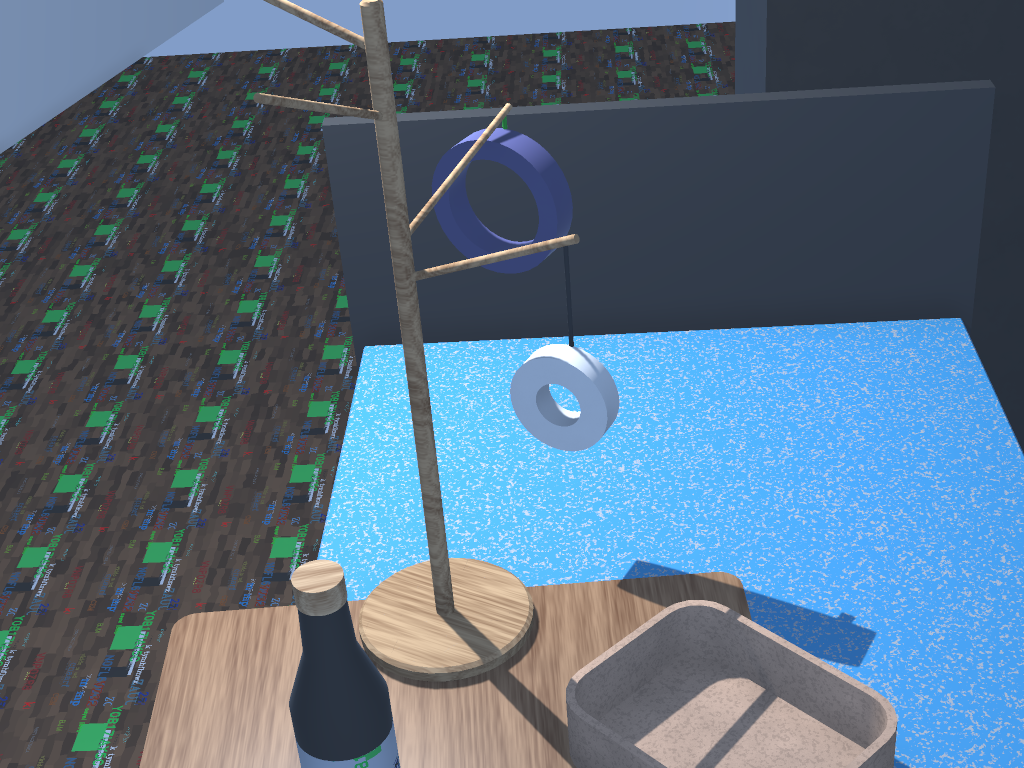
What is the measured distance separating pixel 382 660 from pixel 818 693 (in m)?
0.319

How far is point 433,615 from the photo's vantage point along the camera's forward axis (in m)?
1.160

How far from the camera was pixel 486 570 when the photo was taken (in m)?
1.203

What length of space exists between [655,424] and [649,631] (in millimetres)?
347

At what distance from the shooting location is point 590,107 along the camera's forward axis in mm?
1417

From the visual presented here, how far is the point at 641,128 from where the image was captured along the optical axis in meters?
1.419

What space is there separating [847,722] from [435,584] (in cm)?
31.8

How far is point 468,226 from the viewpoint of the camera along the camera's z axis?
1139 millimetres

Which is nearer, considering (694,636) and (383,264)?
(694,636)

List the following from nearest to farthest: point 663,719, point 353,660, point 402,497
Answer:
point 353,660
point 663,719
point 402,497

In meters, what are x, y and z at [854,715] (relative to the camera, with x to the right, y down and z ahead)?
(0.231, 0.223, 1.020)

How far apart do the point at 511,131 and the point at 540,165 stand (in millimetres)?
38

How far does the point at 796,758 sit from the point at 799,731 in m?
0.026

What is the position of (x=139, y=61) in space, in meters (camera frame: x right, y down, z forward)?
(-1.298, -1.124, 5.275)

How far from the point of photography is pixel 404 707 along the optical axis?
109.7cm

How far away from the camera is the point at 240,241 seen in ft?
13.042

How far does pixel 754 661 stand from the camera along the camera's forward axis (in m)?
1.078

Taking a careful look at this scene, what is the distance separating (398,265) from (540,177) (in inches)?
5.36

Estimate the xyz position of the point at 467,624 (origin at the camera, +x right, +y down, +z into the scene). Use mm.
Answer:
(-34, 182, 1149)

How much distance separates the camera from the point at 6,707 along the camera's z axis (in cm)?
251.0

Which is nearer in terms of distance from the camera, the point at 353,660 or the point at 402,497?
the point at 353,660

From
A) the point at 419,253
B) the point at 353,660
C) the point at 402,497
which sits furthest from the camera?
the point at 419,253

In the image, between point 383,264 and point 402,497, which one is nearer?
point 402,497
